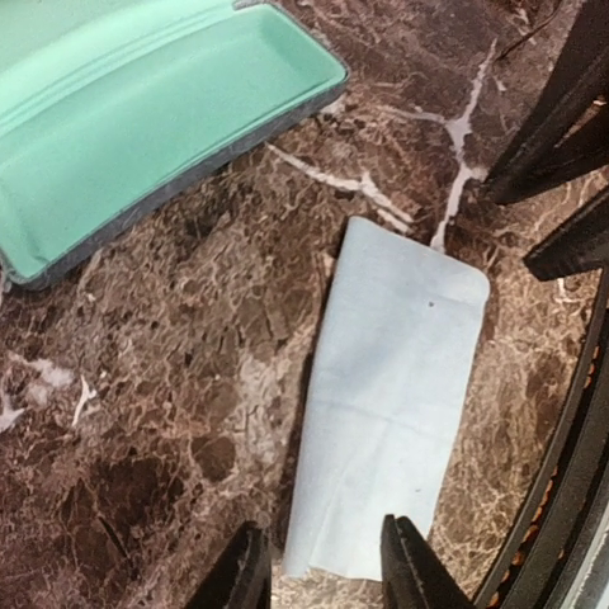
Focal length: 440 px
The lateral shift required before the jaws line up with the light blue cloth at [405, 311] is 3.2cm to the right.
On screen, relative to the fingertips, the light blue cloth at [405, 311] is higher.
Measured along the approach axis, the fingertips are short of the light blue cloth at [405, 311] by 9.2cm.
